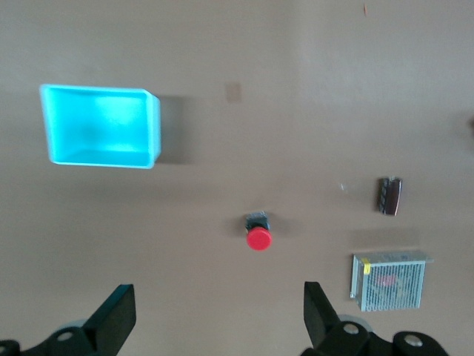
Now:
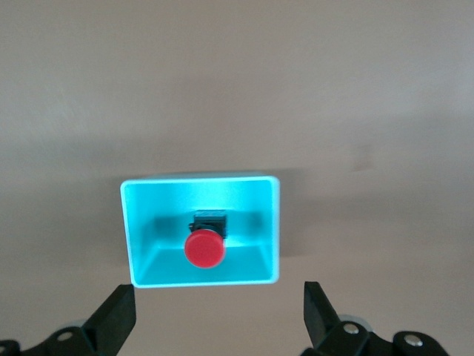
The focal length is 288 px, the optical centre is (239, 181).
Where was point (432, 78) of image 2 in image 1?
[286, 36]
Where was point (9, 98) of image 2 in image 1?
out of view
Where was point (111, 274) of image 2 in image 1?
[51, 166]
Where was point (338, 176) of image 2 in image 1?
[217, 106]
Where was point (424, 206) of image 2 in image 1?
[282, 135]
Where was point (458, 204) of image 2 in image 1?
[308, 135]
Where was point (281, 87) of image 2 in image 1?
[174, 34]
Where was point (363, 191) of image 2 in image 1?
[235, 119]
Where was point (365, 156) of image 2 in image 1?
[236, 91]
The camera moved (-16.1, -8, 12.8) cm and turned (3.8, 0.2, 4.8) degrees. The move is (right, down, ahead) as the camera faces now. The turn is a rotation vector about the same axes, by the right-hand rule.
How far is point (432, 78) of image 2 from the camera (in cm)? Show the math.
Same point in image 1: (286, 36)
Lens distortion: small
With the camera's turn undone = (286, 36) rotated by (-3.8, -0.2, -4.8) degrees = (272, 56)
Parallax in x = 272 - 432 = -160 px
Pixels from centre = 272 - 239 = 33 px
Depth = (focal length · move right - pixels from centre · move ahead) / parallax = (288 · (-16.1) - 33 · 12.8) / (-160) = (-4636.8 - 422.4) / (-160) = -5059.2 / (-160) = 31.6 cm
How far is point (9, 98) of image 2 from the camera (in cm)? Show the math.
Same point in image 1: out of view, so can't triangulate
Depth by eye ≈ 30.3 cm
